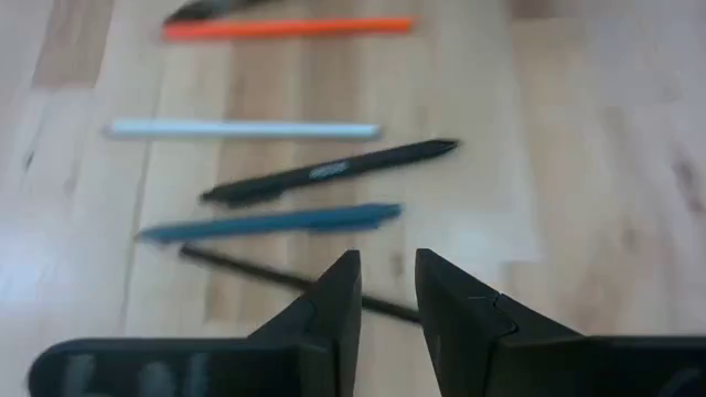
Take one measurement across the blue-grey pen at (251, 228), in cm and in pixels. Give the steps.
Actual span ~ 14.1 cm
Endpoints: (148, 239), (399, 213)
Span in pixels = sqrt((399 - 148)**2 + (239 - 213)**2) = 252 px
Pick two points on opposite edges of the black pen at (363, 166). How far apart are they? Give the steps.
Actual span ~ 14.6 cm
Endpoints: (204, 201), (457, 146)
Span in pixels = sqrt((457 - 204)**2 + (201 - 146)**2) = 259 px
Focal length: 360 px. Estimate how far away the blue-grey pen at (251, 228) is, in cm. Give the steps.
Depth = focal length * actual span / span in pixels = 360 * 14.1 / 252 = 20.1 cm
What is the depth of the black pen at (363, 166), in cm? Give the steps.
Depth = focal length * actual span / span in pixels = 360 * 14.6 / 259 = 20.3 cm
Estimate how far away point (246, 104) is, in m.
0.22
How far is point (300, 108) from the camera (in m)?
0.22
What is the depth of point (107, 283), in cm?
19.5
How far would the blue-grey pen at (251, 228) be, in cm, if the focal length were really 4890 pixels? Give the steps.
Depth = focal length * actual span / span in pixels = 4890 * 14.1 / 252 = 273.6 cm
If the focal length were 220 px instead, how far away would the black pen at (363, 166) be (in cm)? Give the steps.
Depth = focal length * actual span / span in pixels = 220 * 14.6 / 259 = 12.4 cm
